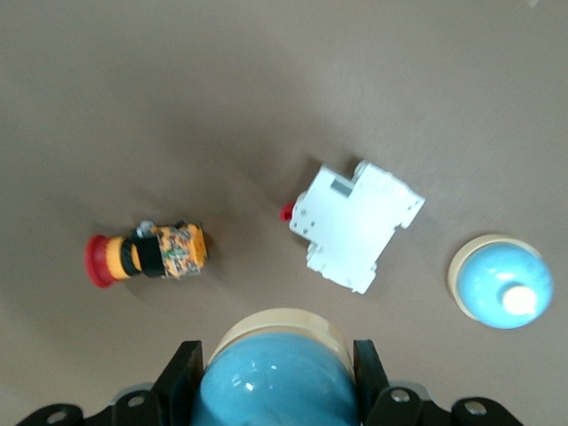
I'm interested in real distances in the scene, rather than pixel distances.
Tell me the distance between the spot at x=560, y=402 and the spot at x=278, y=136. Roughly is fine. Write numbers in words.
thirty centimetres
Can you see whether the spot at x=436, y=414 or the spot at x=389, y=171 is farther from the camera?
the spot at x=389, y=171
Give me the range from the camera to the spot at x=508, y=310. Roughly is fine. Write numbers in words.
twenty-five centimetres
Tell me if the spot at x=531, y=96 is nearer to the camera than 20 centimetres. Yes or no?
no
